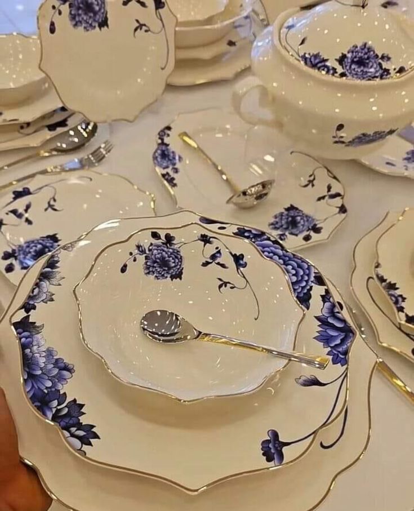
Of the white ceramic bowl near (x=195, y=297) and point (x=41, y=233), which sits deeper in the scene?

point (x=41, y=233)

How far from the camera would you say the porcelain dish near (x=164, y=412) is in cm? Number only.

69.2

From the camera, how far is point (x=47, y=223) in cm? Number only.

89.8

